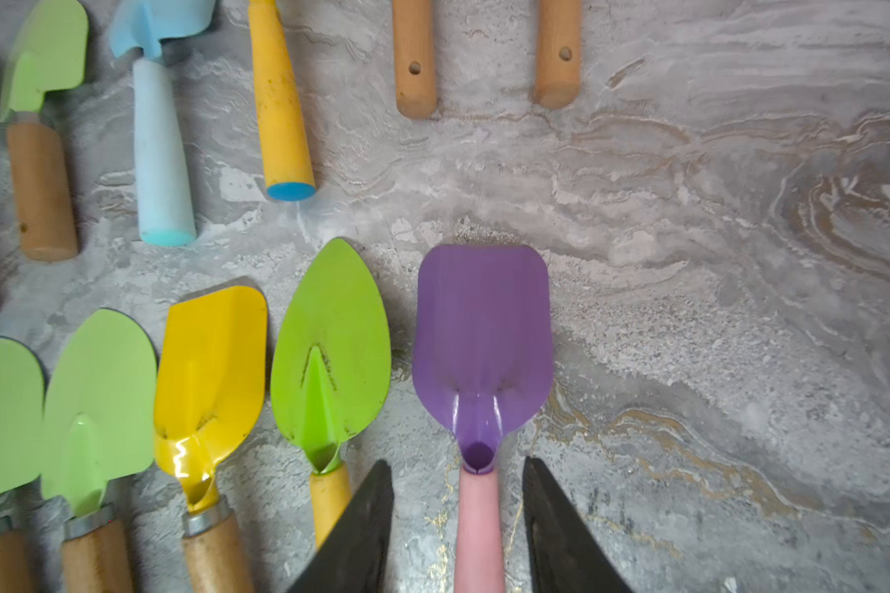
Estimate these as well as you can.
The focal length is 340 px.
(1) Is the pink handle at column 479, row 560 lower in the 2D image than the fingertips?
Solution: Yes
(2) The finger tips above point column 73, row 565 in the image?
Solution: Yes
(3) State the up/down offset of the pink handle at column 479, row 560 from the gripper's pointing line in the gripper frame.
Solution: Down by 3.2 inches
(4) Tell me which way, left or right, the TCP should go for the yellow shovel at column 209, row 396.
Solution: Left
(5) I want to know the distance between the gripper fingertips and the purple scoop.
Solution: 2.9 inches
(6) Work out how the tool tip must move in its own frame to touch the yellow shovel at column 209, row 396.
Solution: Left by 5.2 inches, down by 1.5 inches, forward by 2.8 inches
